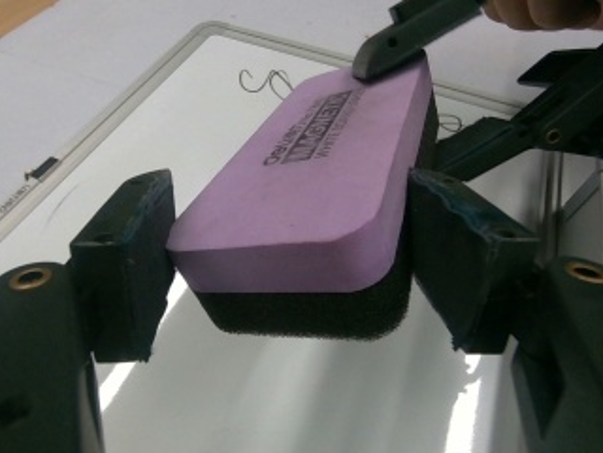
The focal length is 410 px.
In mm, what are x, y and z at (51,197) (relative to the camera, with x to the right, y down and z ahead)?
(-147, -17, 227)

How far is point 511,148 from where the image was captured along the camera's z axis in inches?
5.93

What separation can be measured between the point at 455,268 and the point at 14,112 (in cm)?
32.1

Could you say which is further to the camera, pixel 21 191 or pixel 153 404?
pixel 21 191

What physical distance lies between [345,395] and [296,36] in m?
0.306

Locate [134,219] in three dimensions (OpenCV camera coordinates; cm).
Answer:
(-3.4, -0.1, 8.0)

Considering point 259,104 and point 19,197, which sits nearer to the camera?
point 19,197

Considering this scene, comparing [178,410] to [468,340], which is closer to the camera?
[468,340]

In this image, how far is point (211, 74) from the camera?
30.9 cm

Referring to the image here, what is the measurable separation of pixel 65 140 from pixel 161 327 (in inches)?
6.40

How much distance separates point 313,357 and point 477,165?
4.24 inches

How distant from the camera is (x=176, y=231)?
0.097m

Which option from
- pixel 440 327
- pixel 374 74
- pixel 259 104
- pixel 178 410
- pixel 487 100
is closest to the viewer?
pixel 374 74

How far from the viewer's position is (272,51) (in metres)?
0.333

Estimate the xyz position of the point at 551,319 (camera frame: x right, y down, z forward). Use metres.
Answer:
(0.042, 0.016, 0.072)

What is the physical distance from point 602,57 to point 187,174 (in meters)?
0.202

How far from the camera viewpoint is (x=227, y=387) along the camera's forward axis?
0.178 metres

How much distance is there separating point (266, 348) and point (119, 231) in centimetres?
12.9

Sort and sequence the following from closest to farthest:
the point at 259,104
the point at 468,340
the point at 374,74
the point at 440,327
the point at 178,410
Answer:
the point at 468,340 → the point at 374,74 → the point at 178,410 → the point at 440,327 → the point at 259,104

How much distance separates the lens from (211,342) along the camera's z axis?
18.9 cm

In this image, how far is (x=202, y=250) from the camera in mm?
87

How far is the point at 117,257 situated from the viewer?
7.2 centimetres

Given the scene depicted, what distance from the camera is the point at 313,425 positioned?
17.4cm
